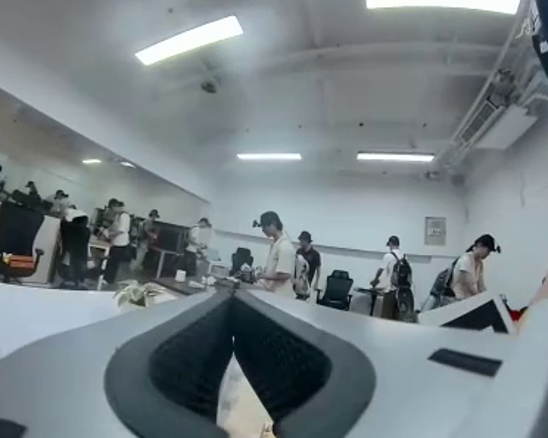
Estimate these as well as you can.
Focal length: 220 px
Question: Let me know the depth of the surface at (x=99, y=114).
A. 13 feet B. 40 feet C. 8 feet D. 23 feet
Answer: C. 8 feet

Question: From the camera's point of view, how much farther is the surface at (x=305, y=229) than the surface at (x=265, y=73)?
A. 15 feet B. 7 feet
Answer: B. 7 feet

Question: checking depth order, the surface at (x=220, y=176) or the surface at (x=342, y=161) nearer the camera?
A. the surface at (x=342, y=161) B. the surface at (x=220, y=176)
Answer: A. the surface at (x=342, y=161)

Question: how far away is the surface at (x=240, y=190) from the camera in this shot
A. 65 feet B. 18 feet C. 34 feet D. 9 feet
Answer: B. 18 feet

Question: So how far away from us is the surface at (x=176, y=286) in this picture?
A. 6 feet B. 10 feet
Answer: A. 6 feet

